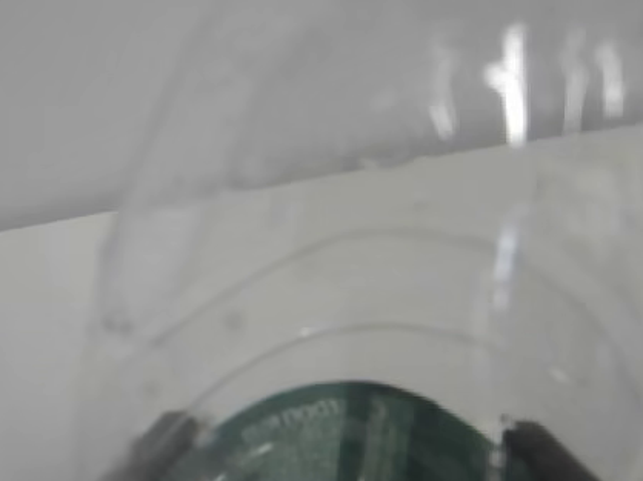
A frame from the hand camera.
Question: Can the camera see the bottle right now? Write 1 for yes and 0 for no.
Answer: 1

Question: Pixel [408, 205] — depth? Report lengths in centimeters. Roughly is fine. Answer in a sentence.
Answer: From the lens, pixel [408, 205] is about 35cm away.

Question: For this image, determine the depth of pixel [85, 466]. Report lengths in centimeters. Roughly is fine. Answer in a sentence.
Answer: The photo places pixel [85, 466] at a depth of 21cm.

